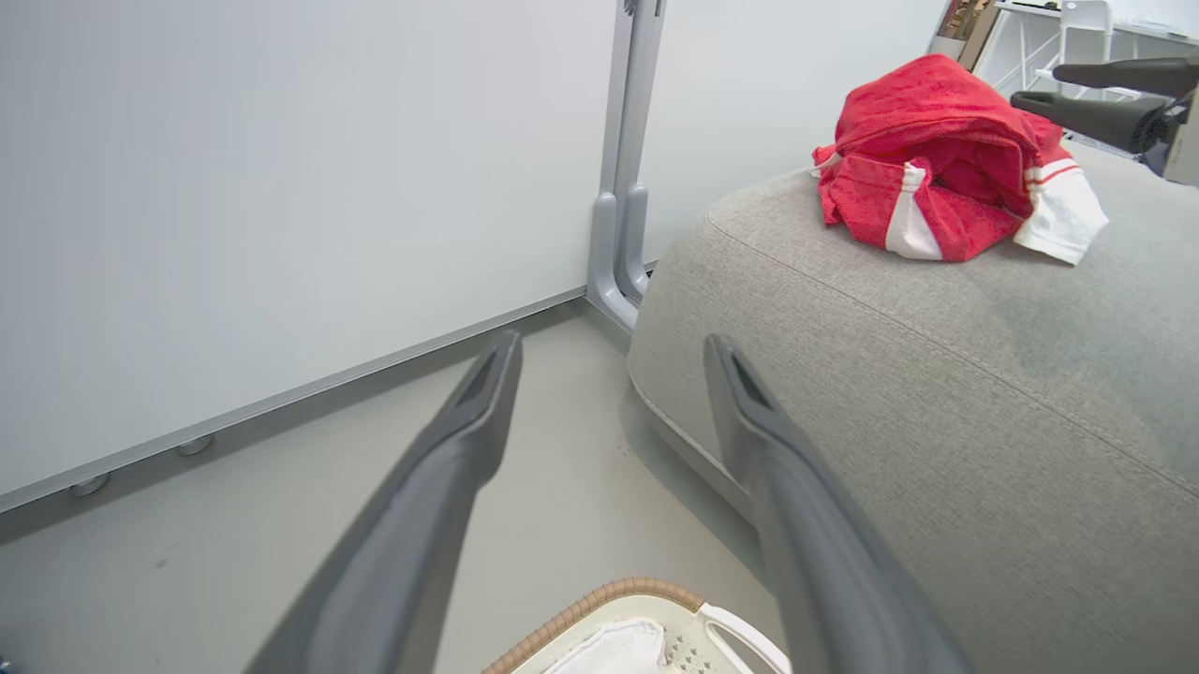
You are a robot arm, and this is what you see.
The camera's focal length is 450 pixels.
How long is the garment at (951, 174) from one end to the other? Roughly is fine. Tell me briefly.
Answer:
Looks like 22 centimetres.
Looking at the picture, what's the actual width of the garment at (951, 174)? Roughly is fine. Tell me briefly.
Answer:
Approximately 13 centimetres.
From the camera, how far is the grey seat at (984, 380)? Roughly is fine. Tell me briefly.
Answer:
Close to 30 centimetres.
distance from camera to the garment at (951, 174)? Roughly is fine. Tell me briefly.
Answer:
About 36 centimetres from the camera.
